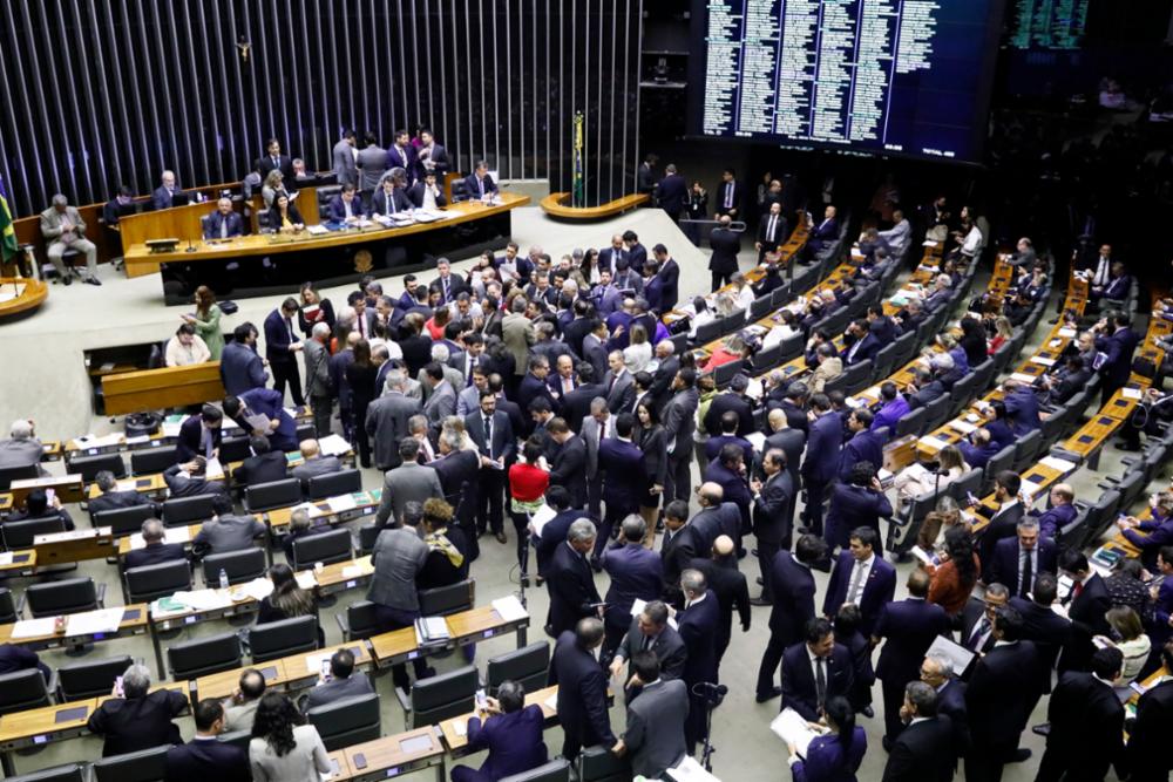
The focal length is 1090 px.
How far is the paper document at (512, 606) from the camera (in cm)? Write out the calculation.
Edge pixels: (491, 602), (529, 616)
Real size ≈ 28.6 cm
Size in the image = sqrt((529 - 491)^2 + (616 - 602)^2) = 40 px
Distance from the camera = focal length * real size / size in the image = 1090 * 28.6 / 40 = 779.4 cm
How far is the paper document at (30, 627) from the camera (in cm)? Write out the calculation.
Edge pixels: (11, 631), (56, 627)
Real size ≈ 31.2 cm
Size in the image = sqrt((56 - 11)^2 + (631 - 627)^2) = 45 px
Distance from the camera = focal length * real size / size in the image = 1090 * 31.2 / 45 = 755.7 cm
